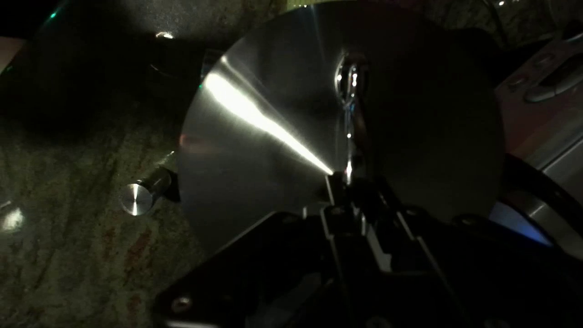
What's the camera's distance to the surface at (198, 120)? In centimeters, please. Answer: 17.2 cm.
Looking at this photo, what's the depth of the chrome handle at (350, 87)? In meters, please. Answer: 0.160 m.
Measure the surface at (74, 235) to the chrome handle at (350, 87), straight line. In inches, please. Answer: 22.4 in.
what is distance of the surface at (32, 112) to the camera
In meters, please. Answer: 0.492 m.
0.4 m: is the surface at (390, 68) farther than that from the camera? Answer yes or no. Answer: No.
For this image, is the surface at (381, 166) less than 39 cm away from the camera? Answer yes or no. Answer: Yes.
